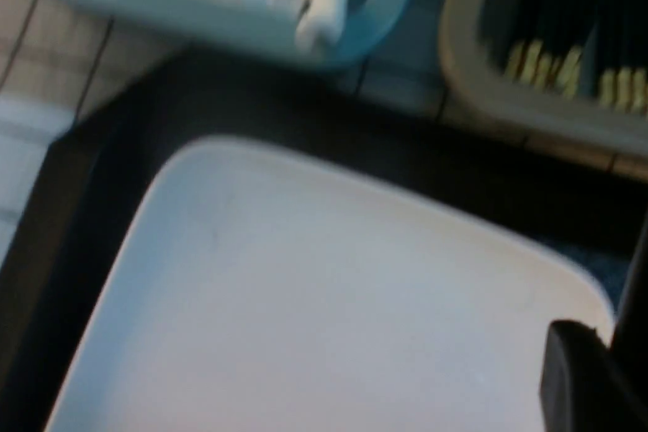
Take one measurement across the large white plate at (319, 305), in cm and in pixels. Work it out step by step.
Real size ≈ 23.8 cm
Opposite edges: (106, 284), (598, 284)
Size in the image = 598 - 106 = 492 px
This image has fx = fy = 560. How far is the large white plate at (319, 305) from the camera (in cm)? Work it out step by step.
Distance = focal length · real size / size in the image = 560 · 23.8 / 492 = 27.1 cm
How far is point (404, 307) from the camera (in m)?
0.279
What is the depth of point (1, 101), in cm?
30.1
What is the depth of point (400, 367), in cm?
27.4
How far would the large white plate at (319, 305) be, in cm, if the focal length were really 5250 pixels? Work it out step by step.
Distance = focal length · real size / size in the image = 5250 · 23.8 / 492 = 254.0 cm
